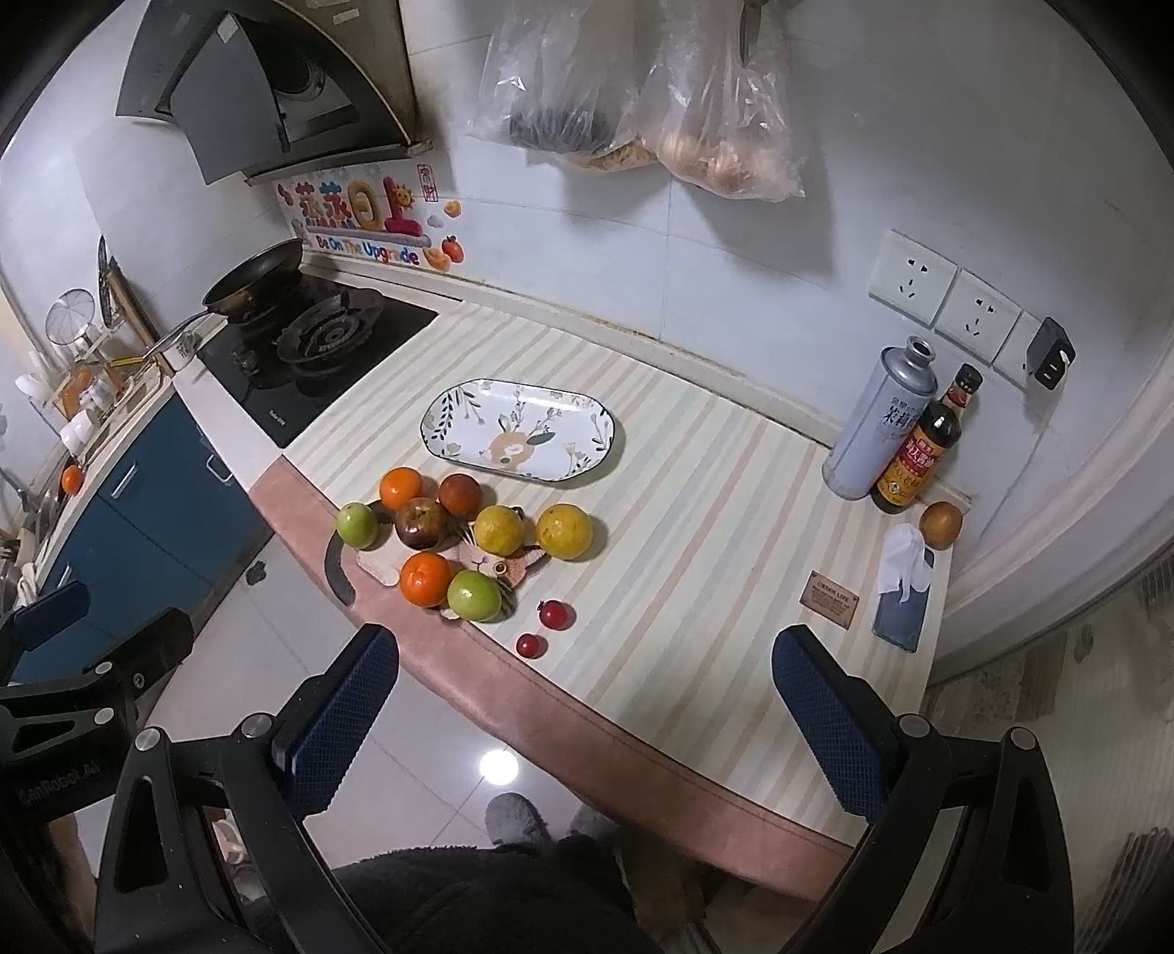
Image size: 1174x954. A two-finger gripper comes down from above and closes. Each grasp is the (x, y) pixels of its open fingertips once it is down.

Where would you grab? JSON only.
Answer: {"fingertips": [[442, 619], [462, 564]]}

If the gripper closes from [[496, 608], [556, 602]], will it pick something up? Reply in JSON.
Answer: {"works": false, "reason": "finger_hits_object"}

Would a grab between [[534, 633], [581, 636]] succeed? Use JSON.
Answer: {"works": false, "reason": "slips"}

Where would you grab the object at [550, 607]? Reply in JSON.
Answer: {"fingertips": [[531, 618], [577, 618]]}

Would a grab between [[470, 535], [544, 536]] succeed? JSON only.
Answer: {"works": false, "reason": "blocked"}

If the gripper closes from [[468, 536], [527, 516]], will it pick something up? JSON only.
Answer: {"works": true}

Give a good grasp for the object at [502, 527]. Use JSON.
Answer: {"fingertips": [[472, 539], [530, 528]]}

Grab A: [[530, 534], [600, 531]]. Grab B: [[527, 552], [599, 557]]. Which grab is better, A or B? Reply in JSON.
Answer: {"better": "A", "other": "slips"}

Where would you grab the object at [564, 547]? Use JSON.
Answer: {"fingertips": [[529, 542], [601, 531]]}

